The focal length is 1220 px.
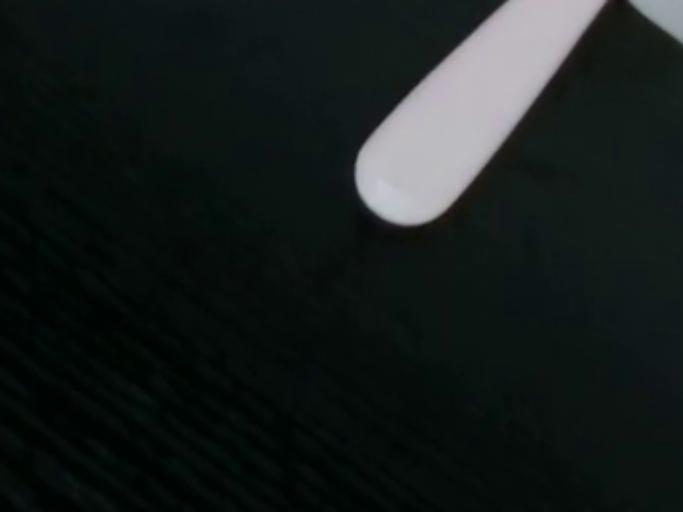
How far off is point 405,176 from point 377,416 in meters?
0.052

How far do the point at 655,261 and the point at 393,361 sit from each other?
0.201 ft

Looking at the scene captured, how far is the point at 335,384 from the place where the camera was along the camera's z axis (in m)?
0.255

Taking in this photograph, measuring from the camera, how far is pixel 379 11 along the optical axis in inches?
11.16

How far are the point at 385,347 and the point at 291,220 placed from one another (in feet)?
0.112

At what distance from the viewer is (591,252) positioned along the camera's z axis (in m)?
0.271

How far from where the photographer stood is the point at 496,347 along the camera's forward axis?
0.859ft

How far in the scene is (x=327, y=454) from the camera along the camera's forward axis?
25.0cm

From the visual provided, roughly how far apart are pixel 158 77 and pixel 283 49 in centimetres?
2.9

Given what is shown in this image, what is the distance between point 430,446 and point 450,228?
0.157 ft

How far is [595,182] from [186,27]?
0.316ft

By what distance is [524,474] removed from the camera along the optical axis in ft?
0.833

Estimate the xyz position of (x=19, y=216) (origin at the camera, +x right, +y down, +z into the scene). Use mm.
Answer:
(-69, -9, 257)

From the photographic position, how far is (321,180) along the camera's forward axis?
0.882 ft

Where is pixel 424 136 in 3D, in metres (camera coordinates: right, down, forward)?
(0.018, -0.026, 0.271)

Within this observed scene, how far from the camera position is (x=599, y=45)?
0.942ft

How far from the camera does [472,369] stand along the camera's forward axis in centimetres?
25.9

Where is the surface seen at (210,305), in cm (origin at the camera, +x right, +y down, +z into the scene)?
(-2.8, 1.0, 25.7)
